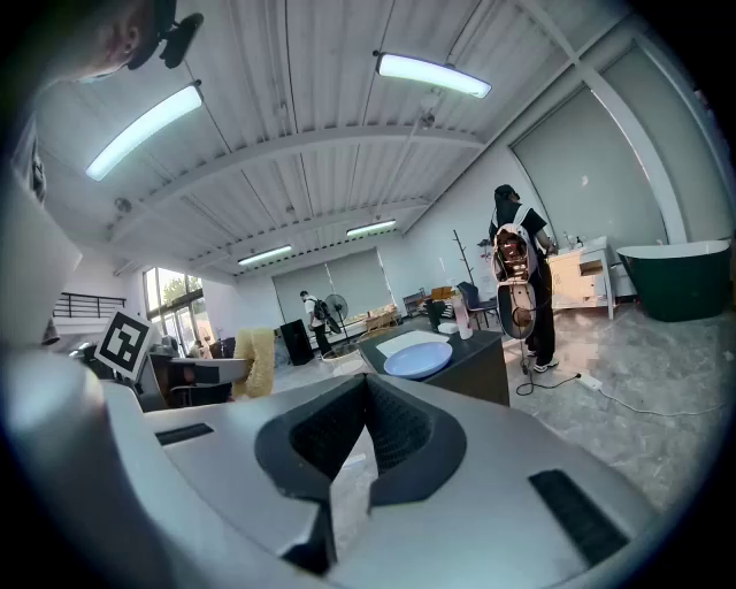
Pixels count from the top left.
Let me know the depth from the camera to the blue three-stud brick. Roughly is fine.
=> not in this picture
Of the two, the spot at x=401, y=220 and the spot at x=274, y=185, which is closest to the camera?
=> the spot at x=274, y=185
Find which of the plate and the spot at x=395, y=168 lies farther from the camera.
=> the spot at x=395, y=168
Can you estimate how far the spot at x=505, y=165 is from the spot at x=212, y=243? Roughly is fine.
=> 5.3 meters
